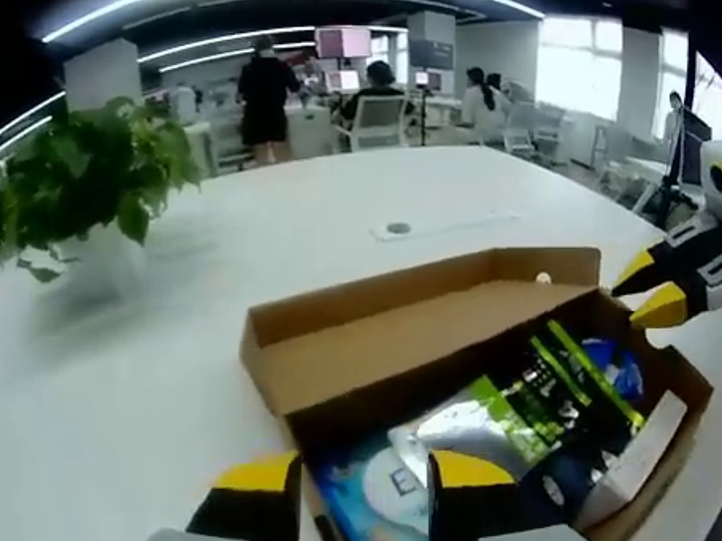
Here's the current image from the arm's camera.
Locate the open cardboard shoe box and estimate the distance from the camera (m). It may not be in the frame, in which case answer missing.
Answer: [368, 345], 0.256 meters
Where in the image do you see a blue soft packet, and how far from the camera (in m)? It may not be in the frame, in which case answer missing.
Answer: [376, 514], 0.160 meters
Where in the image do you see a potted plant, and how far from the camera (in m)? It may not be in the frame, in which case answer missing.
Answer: [91, 172], 0.304 meters
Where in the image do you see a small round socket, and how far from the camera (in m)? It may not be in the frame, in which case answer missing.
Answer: [397, 226], 0.565 meters
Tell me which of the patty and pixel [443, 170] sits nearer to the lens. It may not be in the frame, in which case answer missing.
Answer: missing
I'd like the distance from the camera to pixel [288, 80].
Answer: 2.402 meters
